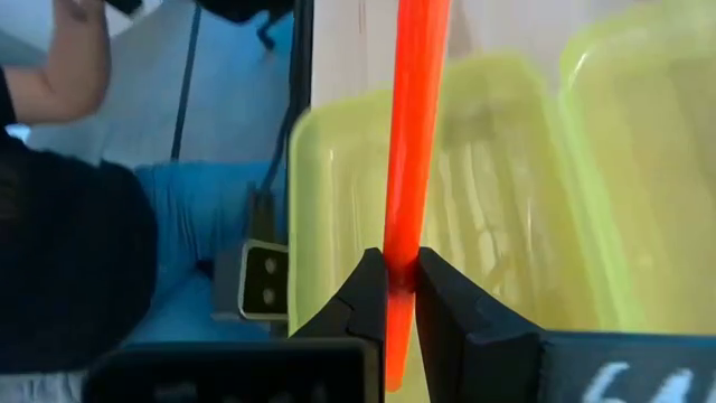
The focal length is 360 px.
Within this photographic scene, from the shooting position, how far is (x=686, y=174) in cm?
16.0

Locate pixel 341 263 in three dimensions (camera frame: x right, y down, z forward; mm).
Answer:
(-16, 39, 234)

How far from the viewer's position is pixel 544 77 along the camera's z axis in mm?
202

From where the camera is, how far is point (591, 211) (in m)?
0.174

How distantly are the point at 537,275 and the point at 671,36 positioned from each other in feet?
0.428

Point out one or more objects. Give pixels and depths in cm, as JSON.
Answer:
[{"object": "red marker", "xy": [414, 133], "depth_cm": 8.1}]

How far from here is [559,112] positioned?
190 mm

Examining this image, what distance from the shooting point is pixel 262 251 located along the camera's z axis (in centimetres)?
21.7

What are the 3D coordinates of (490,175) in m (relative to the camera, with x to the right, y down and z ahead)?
(0.069, -0.016, 0.203)

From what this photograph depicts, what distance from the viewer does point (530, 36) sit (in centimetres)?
21.4

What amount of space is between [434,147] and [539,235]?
3.16 inches

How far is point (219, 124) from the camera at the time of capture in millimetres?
1705

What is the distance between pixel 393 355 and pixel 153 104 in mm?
2365

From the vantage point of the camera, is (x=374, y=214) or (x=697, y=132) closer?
(x=697, y=132)

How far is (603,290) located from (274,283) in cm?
17.2

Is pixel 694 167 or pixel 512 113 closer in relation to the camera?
pixel 694 167

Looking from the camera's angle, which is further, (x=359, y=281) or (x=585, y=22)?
(x=585, y=22)

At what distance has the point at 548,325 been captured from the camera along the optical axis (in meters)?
0.170
